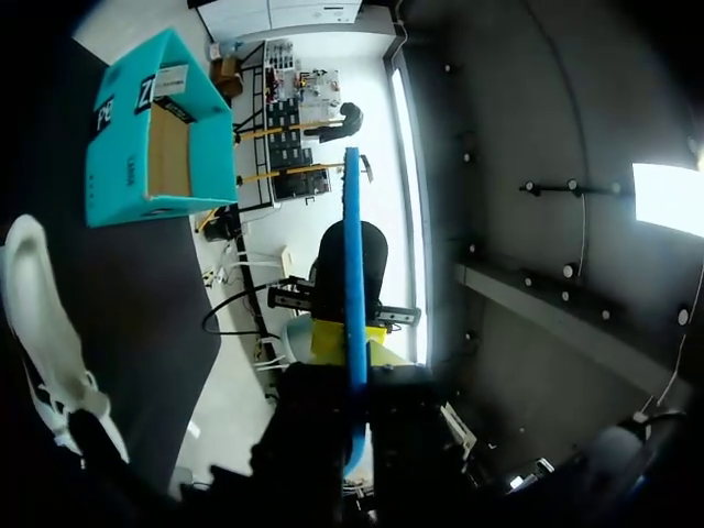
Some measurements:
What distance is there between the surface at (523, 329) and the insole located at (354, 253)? around 3.29m
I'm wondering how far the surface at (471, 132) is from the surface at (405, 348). around 3.62m
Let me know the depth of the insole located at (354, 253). around 0.09m
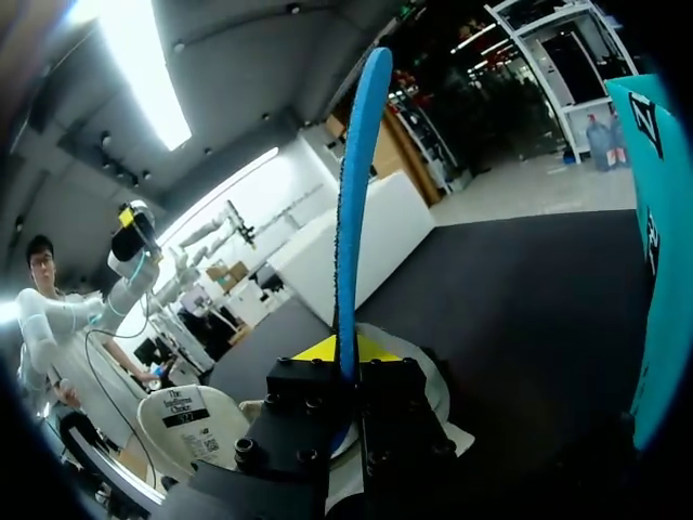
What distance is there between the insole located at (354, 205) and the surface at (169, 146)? around 2.69m
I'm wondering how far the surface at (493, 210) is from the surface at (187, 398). around 2.46m
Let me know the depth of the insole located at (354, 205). around 0.08m
